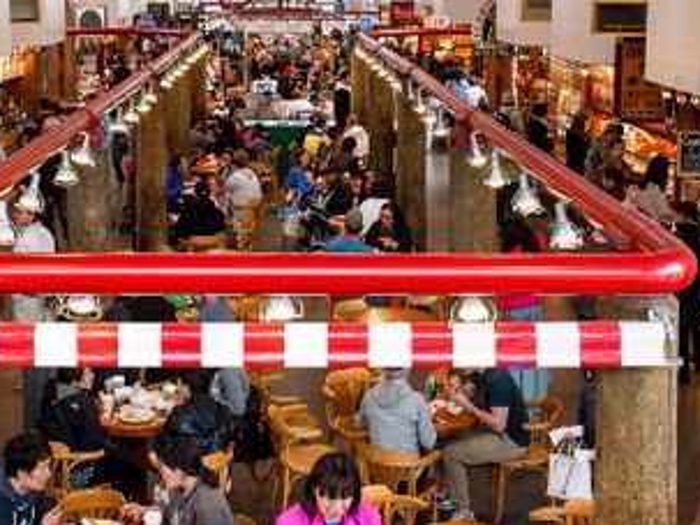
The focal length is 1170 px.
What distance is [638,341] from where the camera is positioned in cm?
435

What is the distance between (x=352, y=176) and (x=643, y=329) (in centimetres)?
962

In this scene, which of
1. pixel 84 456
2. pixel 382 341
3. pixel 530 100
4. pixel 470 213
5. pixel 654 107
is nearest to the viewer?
pixel 382 341

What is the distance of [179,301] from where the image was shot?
9.57 meters

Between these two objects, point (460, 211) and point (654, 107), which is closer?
point (460, 211)

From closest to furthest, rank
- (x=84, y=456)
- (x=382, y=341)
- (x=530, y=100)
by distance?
(x=382, y=341)
(x=84, y=456)
(x=530, y=100)

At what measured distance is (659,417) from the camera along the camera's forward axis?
14.9 ft

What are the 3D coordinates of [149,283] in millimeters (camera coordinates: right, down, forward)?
(-705, 70, 4087)

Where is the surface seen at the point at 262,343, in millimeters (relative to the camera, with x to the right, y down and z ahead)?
(-317, 283, 4224)

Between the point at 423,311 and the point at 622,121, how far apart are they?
17.0 ft

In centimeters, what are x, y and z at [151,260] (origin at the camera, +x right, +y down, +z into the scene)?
(-72, -1, 419)

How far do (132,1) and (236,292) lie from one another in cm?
2573

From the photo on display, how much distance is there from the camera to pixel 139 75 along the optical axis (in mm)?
11558

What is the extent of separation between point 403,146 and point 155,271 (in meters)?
11.5

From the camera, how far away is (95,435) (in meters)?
7.33

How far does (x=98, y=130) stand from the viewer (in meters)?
8.85

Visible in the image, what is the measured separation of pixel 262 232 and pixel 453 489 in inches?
364

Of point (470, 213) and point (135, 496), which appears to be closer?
point (135, 496)

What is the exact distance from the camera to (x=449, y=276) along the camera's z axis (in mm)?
4160

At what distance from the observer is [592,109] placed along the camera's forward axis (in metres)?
17.5

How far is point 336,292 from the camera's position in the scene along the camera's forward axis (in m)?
4.16

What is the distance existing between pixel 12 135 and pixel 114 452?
10.4m

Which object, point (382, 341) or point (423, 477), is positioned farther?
point (423, 477)
